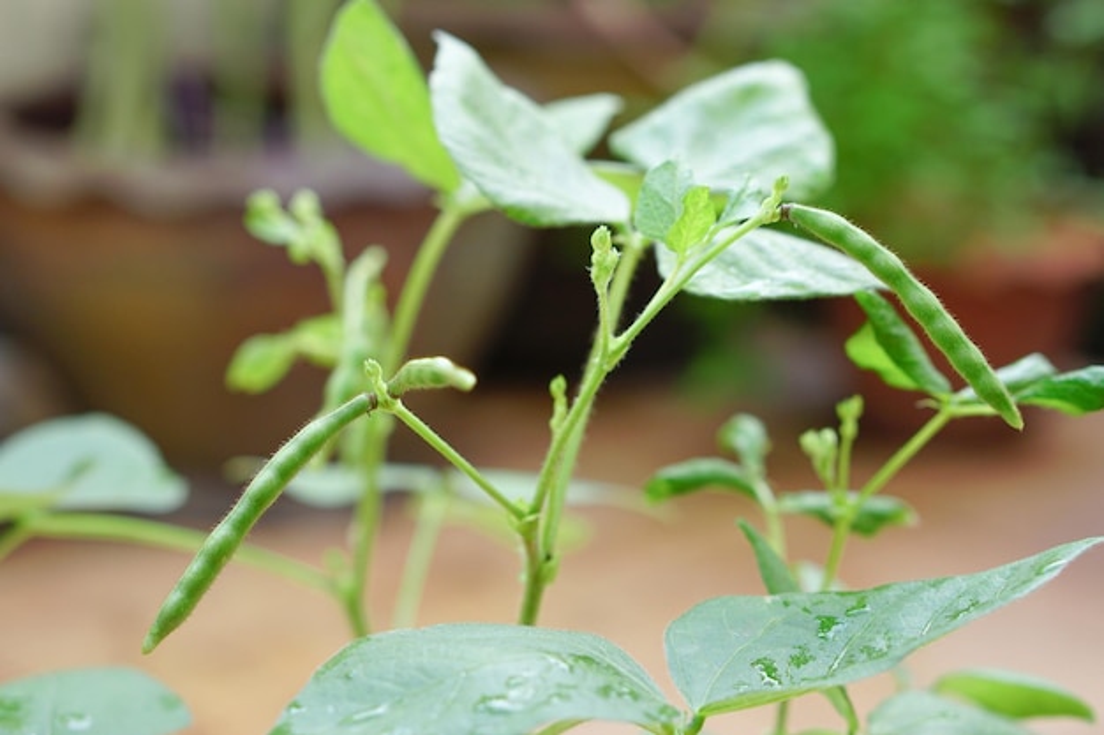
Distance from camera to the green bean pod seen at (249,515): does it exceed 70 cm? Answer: No.
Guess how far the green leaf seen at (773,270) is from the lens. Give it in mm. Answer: ~425 mm.
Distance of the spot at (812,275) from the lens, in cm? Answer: ~42.2 cm.
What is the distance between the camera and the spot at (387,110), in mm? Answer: ~531 mm.
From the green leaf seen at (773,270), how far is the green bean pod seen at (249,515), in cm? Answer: ~12.3 cm.
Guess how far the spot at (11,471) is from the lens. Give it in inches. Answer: ~24.2 in.
